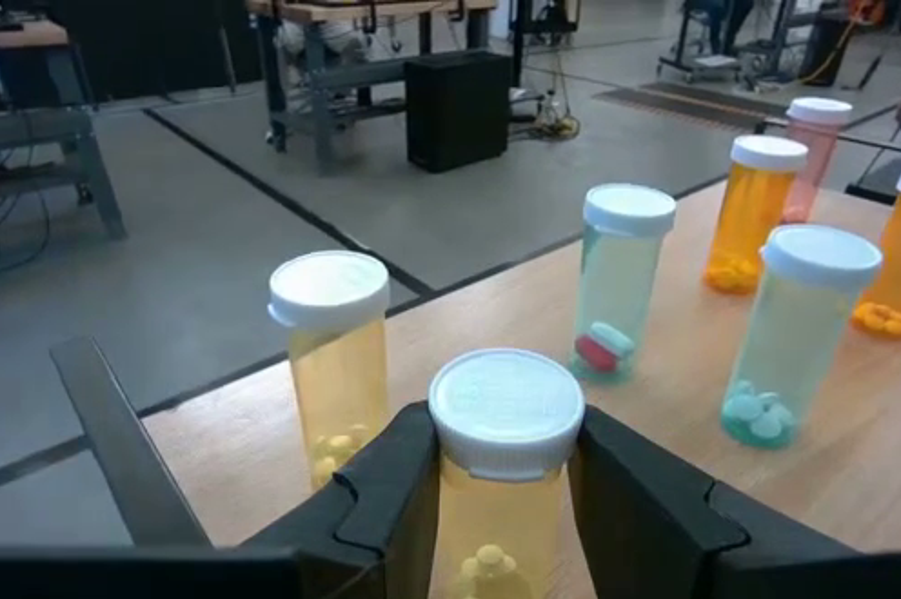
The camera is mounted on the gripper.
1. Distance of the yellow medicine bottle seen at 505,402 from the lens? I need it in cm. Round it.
10 cm from the camera.
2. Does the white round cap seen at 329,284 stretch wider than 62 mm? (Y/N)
N.
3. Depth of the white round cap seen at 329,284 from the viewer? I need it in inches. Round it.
Estimated at 5 in.
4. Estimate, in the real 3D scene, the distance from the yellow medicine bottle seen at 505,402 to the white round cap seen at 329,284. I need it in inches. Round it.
Close to 2 in.
